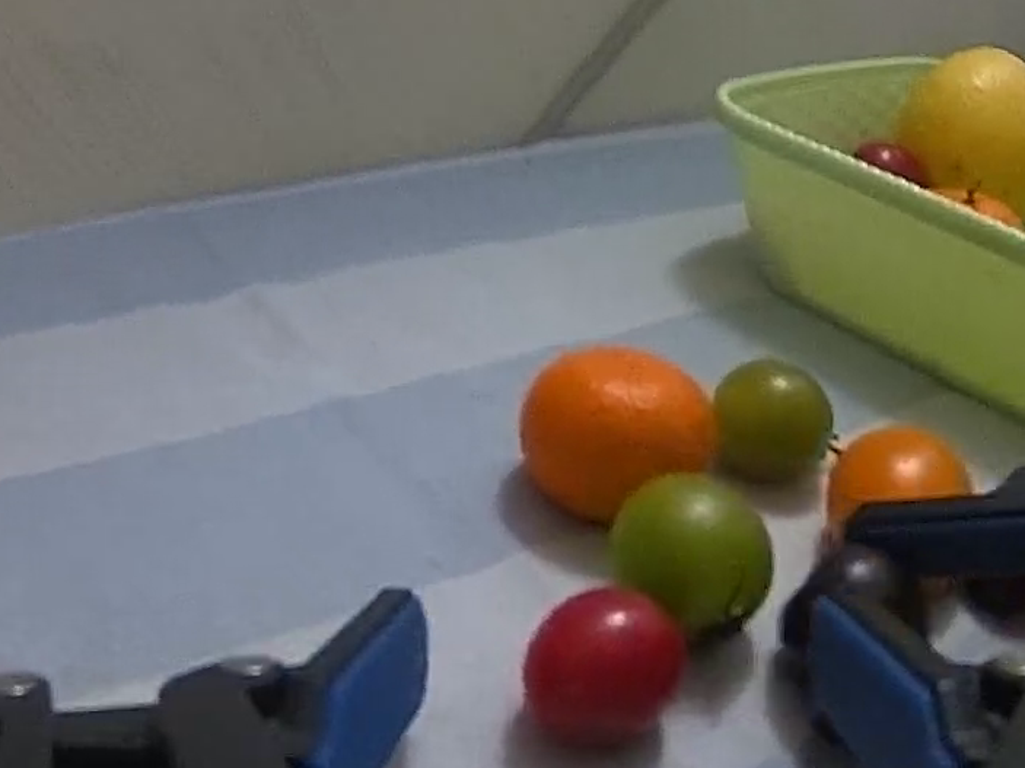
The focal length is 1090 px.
Prompt: which way does the red fruit at 607,650 need to move to get to the green basket at 1003,309? left or right? Format: JSON
Response: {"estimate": "right"}

Prompt: Compared with the light blue striped cloth at 112,453, is the red fruit at 607,650 further right or left in the photo? Format: JSON
Response: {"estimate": "right"}

Prompt: Toward the red fruit at 607,650: must the yellow citrus fruit at 979,131 shift left or right in the frame? Format: JSON
Response: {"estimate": "left"}

Prompt: To get to the green basket at 1003,309, does the light blue striped cloth at 112,453 need to travel up or down in the frame? Format: JSON
Response: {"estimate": "up"}

